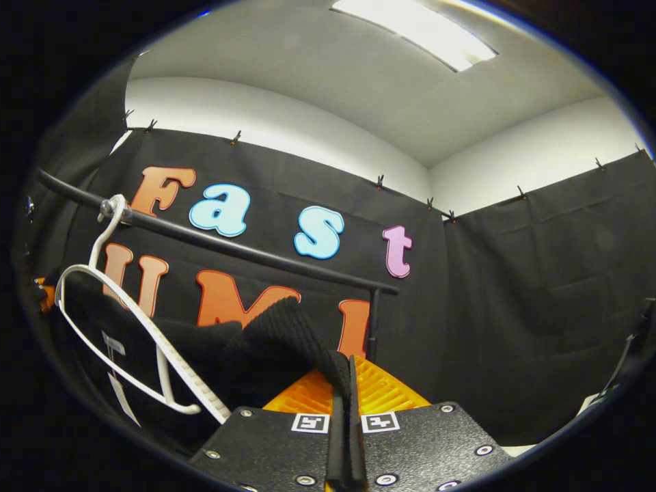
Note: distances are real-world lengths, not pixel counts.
### Measure point 443,298 to point 371,308, straight line.
about 908 millimetres

### Would you say point 207,108 or point 227,178 is farther from the camera?
point 207,108

### how far between point 227,178 and point 237,225
about 255 millimetres

### Tell me the distance from the viewpoint to point 361,326.
about 801 millimetres

### How far off is point 207,108 from point 362,214?
about 1572 millimetres

### Of point 362,214 and point 371,308, which sits deeper in the scene?
point 362,214

### Verify: point 237,225 has smaller depth from the camera than point 443,298. Write 1 for yes and 0 for no.
1

